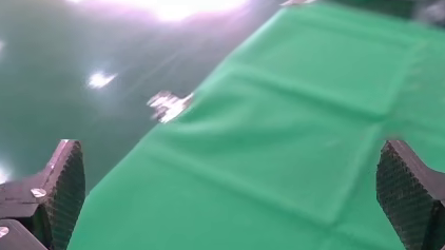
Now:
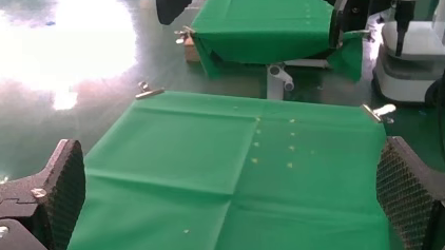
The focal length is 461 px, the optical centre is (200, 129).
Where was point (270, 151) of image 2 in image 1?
[429, 80]
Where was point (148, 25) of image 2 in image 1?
out of view
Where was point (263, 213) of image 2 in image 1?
[417, 141]
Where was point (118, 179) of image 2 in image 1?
[264, 81]
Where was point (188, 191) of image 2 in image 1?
[337, 105]
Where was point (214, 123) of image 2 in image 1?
[368, 43]
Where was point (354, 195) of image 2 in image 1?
out of view
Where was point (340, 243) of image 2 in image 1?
out of view
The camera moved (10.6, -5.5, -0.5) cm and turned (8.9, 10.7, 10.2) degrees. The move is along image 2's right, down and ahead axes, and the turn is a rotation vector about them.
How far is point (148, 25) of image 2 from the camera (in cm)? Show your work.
Match in image 1: out of view, so can't triangulate
Depth by eye ≈ 313.7 cm
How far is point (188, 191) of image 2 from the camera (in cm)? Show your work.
Match in image 1: (337, 105)
Lens distortion: small
Corrected for the turn = (337, 105) rotated by (-8.9, -10.7, -10.2) degrees = (248, 161)
Shift in x = 248 − 188 = 60 px
Pixels from centre = 248 − 200 = 48 px
Depth = (focal length × move right − pixels from centre × move ahead) ÷ shift = (461 × 10.6 − 48 × (-0.5)) ÷ 60 = (4886.6 − (-24)) ÷ 60 = 4910.6 ÷ 60 = 81.8 cm
